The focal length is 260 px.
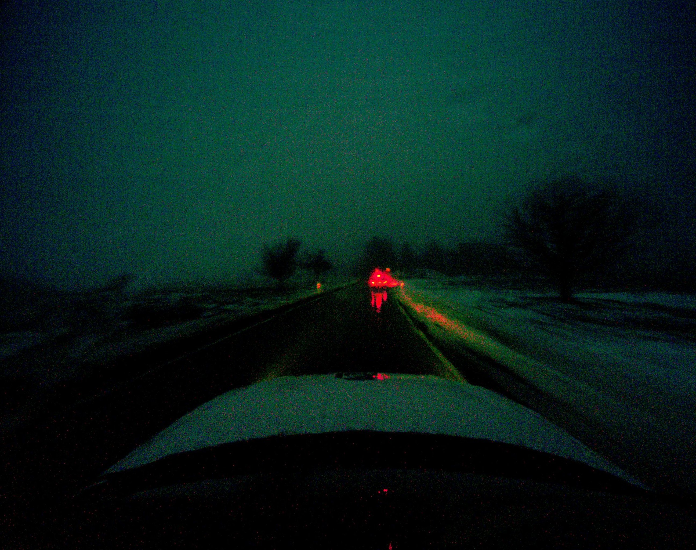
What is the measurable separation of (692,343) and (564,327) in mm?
2165

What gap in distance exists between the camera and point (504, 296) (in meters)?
15.9

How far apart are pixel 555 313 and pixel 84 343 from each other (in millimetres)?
14599

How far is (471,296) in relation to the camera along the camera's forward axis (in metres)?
16.9

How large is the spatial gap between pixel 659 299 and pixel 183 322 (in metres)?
20.7

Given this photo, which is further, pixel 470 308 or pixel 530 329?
pixel 470 308

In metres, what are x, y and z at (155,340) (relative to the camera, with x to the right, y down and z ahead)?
(-4.44, 1.48, 5.86)

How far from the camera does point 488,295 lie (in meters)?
17.3

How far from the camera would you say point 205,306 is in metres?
16.0

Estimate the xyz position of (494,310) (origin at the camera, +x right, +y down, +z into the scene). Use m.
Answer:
(5.83, 1.50, 10.73)

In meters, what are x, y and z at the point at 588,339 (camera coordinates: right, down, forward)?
(5.54, 1.52, 6.13)

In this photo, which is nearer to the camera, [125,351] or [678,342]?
[125,351]

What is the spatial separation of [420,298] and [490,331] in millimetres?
8529

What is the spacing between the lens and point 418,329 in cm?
728

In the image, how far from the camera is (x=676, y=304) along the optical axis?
424 inches

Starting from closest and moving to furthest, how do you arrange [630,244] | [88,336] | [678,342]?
[678,342] < [88,336] < [630,244]

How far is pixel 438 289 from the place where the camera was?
23.9 meters

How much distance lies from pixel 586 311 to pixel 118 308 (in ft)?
79.6

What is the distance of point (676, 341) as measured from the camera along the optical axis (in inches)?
226

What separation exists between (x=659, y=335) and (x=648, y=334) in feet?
0.87

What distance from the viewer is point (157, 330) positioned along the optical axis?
7.90m

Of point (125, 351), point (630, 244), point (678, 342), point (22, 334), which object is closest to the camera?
point (125, 351)

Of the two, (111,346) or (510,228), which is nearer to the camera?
(111,346)
